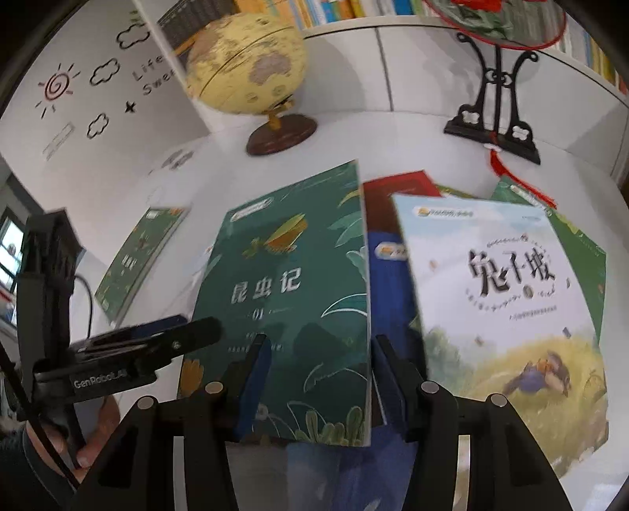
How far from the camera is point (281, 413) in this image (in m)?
0.113

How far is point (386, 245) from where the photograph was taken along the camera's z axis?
0.157 meters

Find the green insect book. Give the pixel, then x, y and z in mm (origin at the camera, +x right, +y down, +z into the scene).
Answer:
(291,299), at (-16, 13, 152)

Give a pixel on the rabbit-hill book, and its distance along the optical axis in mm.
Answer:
(499,315), 112 mm

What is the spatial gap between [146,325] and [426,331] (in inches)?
8.19

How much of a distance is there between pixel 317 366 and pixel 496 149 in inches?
13.26

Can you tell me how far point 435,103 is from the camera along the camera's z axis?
0.287 metres

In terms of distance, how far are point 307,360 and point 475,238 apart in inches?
5.31

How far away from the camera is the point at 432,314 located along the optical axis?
118 mm

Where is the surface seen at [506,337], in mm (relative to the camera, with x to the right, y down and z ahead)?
(108, 34, 105)

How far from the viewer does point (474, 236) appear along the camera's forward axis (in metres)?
0.140

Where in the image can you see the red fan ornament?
(499, 79)

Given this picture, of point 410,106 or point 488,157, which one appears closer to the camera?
point 488,157

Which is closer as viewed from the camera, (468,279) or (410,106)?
(468,279)

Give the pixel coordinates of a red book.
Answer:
(383, 204)

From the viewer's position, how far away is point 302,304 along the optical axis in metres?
0.146

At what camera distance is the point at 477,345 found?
106mm

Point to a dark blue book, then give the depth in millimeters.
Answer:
(387, 283), 143 millimeters

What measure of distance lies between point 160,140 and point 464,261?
1.691 metres

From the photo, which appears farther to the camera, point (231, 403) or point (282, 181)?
point (282, 181)

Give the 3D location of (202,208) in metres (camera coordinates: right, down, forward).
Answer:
(-0.173, -0.106, 0.324)

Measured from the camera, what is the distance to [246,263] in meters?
0.194
